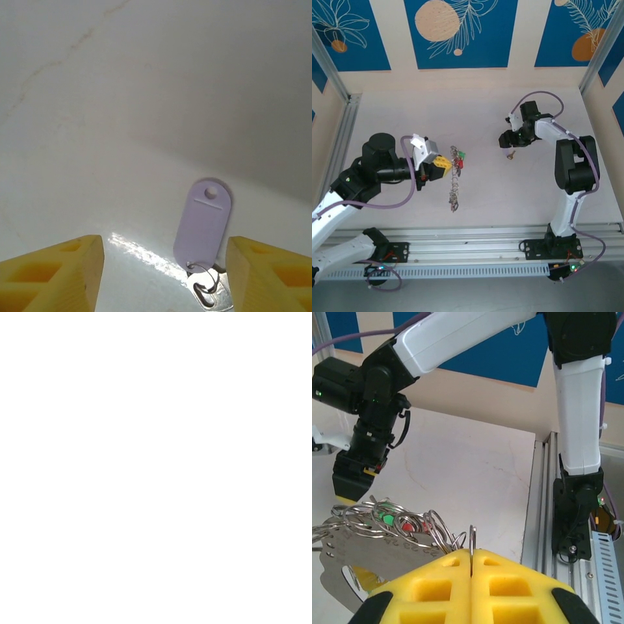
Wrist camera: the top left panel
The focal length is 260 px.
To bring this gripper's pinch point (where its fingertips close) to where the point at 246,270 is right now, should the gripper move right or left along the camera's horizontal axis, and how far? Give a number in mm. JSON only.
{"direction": "right", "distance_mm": 23}

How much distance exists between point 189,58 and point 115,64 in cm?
4.2

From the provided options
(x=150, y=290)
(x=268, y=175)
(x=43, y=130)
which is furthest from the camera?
(x=43, y=130)

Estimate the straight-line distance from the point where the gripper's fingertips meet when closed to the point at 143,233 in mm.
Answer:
53

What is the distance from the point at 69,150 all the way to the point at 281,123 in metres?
0.120

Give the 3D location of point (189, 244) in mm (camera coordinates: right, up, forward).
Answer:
(18, -47, 134)

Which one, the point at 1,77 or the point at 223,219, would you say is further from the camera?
the point at 1,77

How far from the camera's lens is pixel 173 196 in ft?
0.445

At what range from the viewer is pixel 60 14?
0.153m

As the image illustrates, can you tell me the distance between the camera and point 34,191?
175 mm

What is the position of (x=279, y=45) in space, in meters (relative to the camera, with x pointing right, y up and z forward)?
(0.054, 0.048, 0.110)

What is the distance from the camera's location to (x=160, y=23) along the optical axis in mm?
130

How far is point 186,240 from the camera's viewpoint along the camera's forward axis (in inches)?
5.30

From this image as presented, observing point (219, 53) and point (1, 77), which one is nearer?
point (219, 53)

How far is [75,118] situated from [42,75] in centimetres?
3.7

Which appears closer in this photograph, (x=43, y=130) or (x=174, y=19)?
(x=174, y=19)

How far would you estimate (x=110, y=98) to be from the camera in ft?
0.477

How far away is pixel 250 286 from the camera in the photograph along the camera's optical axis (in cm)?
7.0

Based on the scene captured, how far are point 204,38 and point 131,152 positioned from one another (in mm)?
70

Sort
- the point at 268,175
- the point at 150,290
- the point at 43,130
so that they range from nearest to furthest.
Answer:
the point at 268,175 → the point at 150,290 → the point at 43,130

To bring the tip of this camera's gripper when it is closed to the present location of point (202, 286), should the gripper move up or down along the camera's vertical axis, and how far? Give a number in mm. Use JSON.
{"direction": "down", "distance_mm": 35}

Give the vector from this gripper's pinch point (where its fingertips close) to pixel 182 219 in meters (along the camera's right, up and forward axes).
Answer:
(0.011, 0.000, 0.041)

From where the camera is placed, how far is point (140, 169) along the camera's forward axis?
0.142m

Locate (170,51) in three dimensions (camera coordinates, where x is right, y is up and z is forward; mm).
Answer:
(7, 53, 129)

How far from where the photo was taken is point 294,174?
0.368 ft

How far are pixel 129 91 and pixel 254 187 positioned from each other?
0.082 meters

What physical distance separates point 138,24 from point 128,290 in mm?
152
